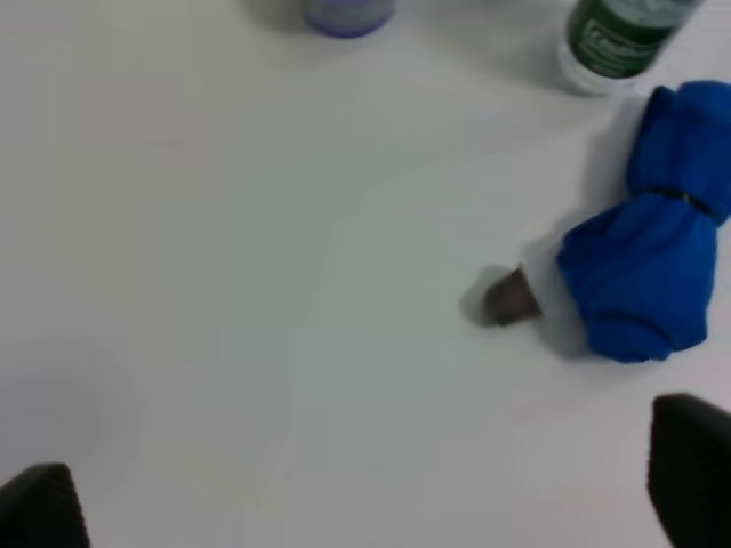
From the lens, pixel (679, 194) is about 36.7 cm away.
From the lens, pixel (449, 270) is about 40.6 cm away.
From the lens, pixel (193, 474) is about 37.8 cm away.
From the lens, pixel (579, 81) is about 41.5 cm away.
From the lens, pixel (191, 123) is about 43.4 cm away.
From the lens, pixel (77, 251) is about 41.3 cm away.
